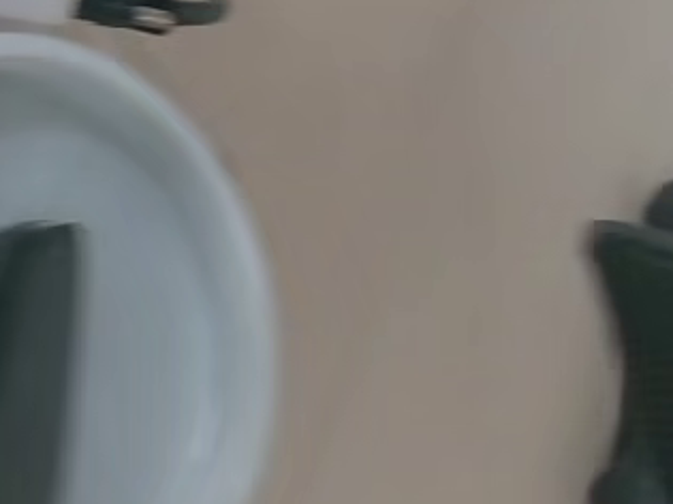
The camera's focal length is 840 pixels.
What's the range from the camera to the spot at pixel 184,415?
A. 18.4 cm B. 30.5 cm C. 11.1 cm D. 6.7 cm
C. 11.1 cm
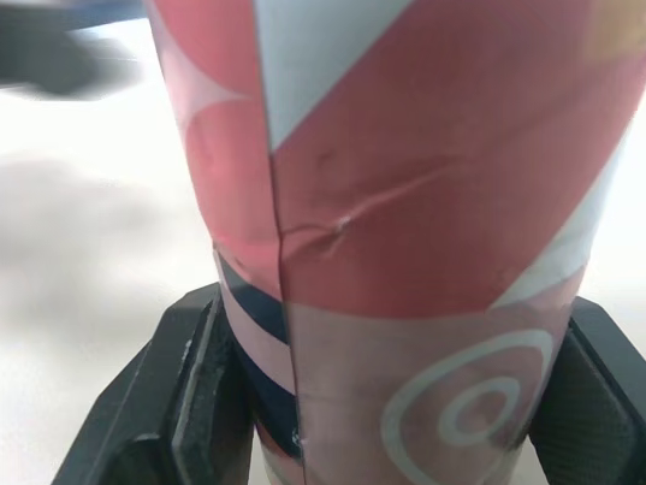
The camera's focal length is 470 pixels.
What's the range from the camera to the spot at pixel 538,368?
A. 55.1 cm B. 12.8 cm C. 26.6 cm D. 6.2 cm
D. 6.2 cm
